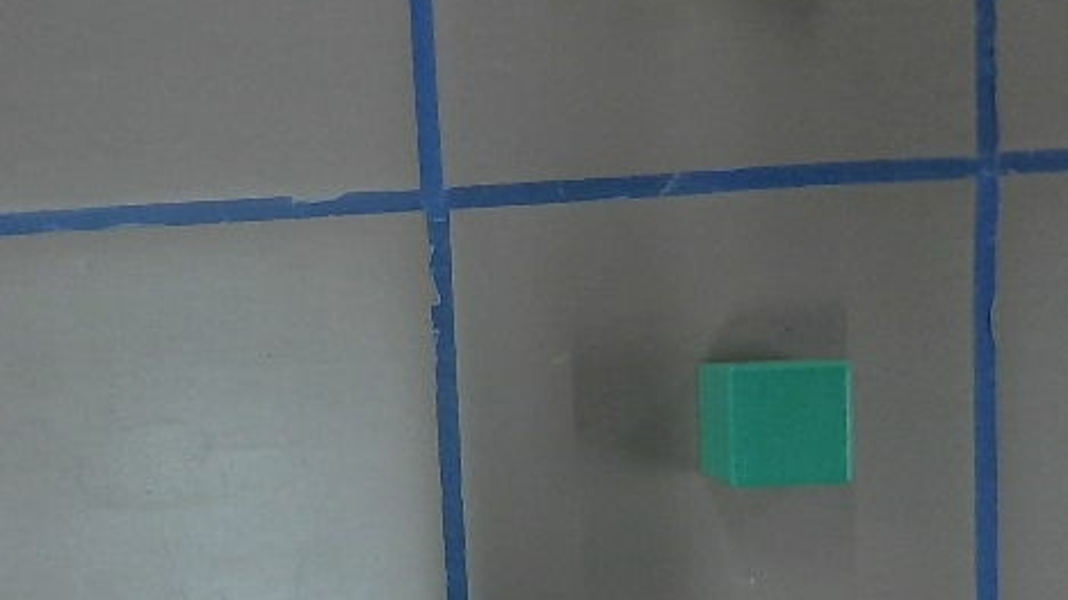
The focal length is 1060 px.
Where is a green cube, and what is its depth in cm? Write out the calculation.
Location: (779, 425)
Edges: (699, 423), (850, 423)
Span in pixels = 850 - 699 = 151 px
Actual span ≈ 6.1 cm
Depth = focal length × actual span / span in pixels = 1060 × 6.1 / 151 = 42.8 cm
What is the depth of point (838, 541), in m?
0.478
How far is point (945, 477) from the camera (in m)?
0.475
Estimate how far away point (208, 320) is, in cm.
47.3
